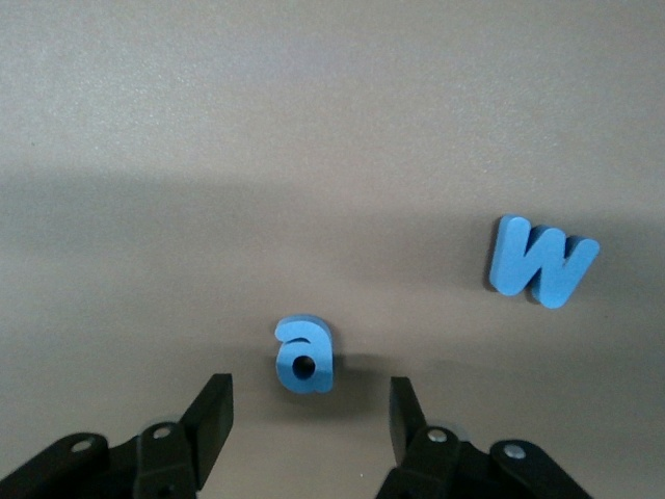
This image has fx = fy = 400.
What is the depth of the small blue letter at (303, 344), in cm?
17.4
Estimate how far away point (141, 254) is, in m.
0.169
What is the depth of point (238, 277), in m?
0.170
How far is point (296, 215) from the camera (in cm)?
16.5
